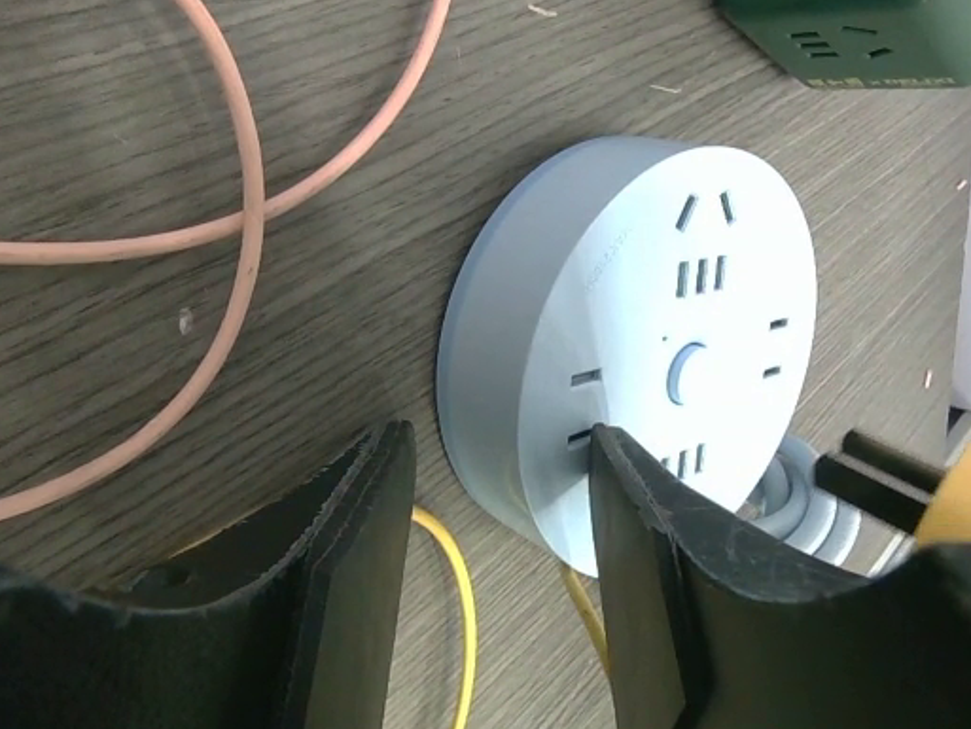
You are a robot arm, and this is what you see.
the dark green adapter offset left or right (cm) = 9.1 to the right
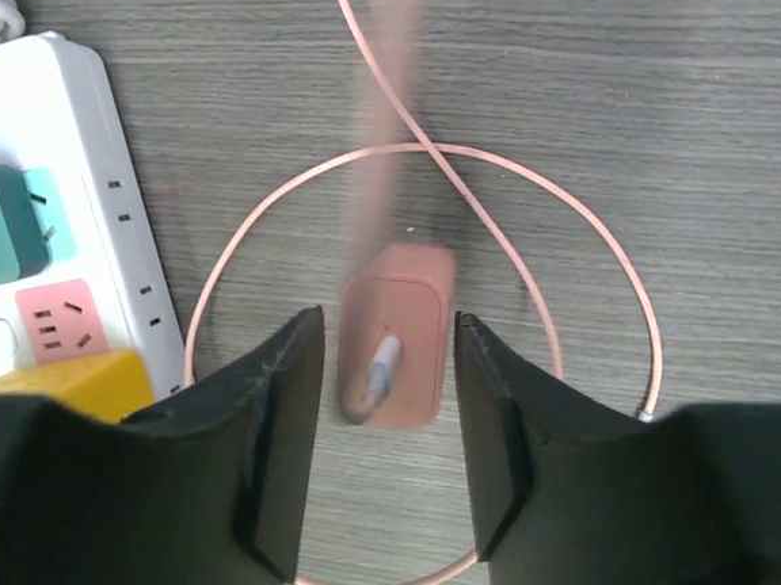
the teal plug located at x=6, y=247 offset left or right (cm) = 13.0 to the left
